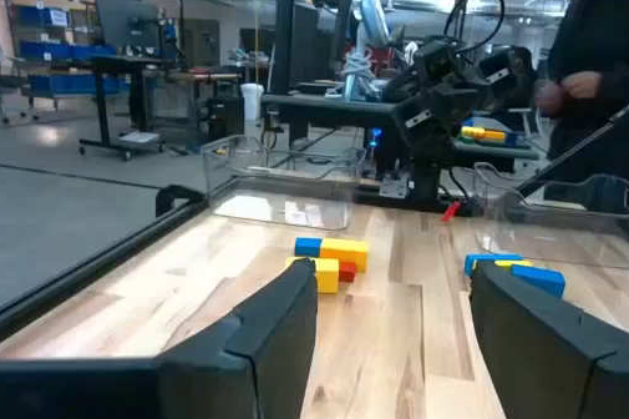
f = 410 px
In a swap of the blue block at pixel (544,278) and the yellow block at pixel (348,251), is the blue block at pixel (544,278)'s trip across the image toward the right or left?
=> left
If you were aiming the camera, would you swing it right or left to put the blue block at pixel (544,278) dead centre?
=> right
